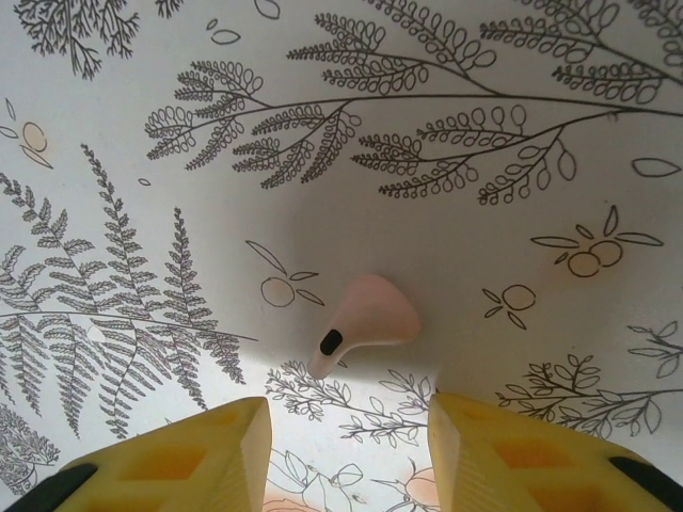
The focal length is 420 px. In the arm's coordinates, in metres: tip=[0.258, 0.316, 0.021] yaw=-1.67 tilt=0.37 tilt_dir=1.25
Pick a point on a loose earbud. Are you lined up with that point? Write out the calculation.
Loose earbud: pixel (358, 323)
Where the gripper would land: (361, 391)
Gap right in the picture ~ 0.003 m
Gap up in the picture ~ 0.025 m
Picture right, in the arm's axes = (cos(yaw), sin(yaw)) = (cos(-1.67), sin(-1.67)) = (-0.099, -0.995)
Picture up, in the arm's axes = (-sin(yaw), cos(yaw)) = (0.995, -0.099)
Move = gap right * picture right + gap up * picture up = 0.003 * (-0.099, -0.995) + 0.025 * (0.995, -0.099) = (0.025, -0.005) m
Goal = tip + move = (0.258, 0.316) + (0.025, -0.005) = (0.283, 0.311) m
Length of the move = sqrt(0.025**2 + (-0.005)**2) = 0.025 m
Lined up (within 0.02 m)? 0.025 >= 0.02, so no
